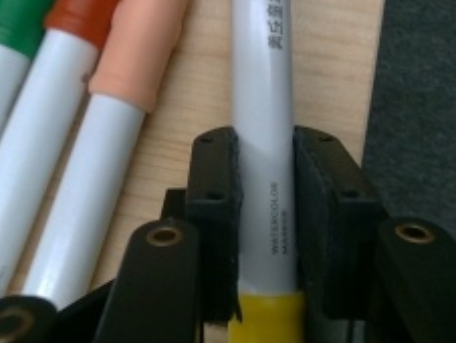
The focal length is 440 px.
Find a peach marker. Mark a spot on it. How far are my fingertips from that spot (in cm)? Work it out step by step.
Where the fingertips would meet: at (259, 156), depth ≈ 11.2 cm
Peach marker: at (136, 49), depth ≈ 11.3 cm
Ahead = object depth - fingertip depth = 11.3 - 11.2 = 0.1 cm
Right of the fingertips ≈ -3.2 cm
Down from the fingertips ≈ -2.8 cm
Straight-line distance = sqrt(ahead^2 + right^2 + down^2) = sqrt(0.1^2 + (-3.2)^2 + (-2.8)^2) = 4.3 cm
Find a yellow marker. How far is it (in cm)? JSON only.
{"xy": [261, 79], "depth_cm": 9.0}
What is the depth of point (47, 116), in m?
0.112
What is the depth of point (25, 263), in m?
0.117
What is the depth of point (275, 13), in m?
0.091
